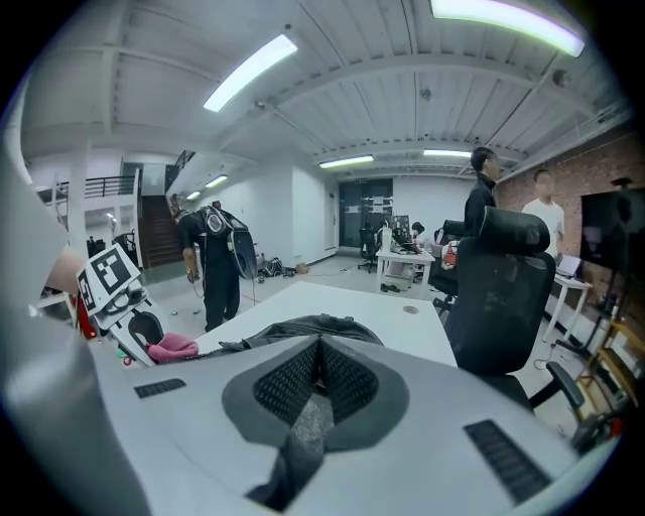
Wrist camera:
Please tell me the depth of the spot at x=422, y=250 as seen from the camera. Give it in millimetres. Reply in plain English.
Measured from the camera, the spot at x=422, y=250 is 1513 millimetres away.

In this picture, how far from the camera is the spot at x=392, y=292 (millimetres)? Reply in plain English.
Relative to the camera, the spot at x=392, y=292 sits at a depth of 2346 millimetres.

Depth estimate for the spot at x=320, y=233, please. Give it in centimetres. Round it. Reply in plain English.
The estimated depth of the spot at x=320, y=233 from the camera is 421 centimetres.

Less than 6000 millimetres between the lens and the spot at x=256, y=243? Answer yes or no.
yes

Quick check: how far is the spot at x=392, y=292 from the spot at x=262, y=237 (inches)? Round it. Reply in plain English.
The real-world distance between the spot at x=392, y=292 and the spot at x=262, y=237 is approximately 123 inches.

